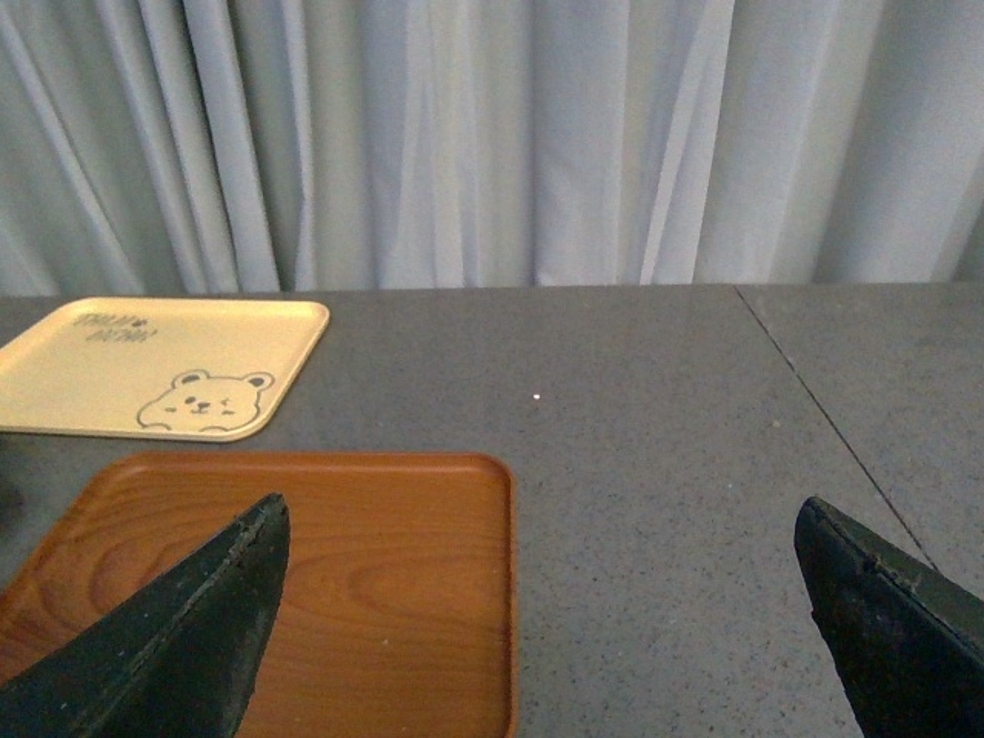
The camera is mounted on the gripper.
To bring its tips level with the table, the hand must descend 24 cm.
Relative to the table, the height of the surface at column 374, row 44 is 26 cm.
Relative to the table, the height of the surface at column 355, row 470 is 0 cm.
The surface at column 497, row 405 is 0 cm above the table.
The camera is 31 cm above the table.
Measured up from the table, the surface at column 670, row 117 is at 20 cm.
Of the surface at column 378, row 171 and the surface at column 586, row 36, the surface at column 378, row 171 is lower.
